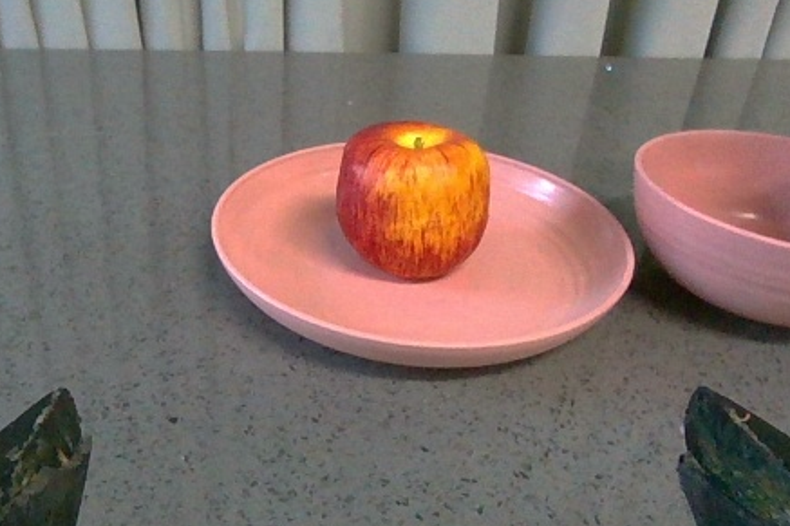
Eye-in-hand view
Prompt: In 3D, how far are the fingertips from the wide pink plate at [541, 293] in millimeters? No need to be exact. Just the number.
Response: 250

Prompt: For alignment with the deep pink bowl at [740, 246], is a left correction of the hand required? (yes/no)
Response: No

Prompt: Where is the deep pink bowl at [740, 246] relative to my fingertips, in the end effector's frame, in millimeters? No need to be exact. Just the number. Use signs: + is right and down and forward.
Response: [162, 71, 165]

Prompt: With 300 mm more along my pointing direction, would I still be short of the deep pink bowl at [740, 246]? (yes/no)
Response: No

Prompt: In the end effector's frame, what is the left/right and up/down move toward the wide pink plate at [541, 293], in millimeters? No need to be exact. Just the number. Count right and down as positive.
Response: [100, 114]

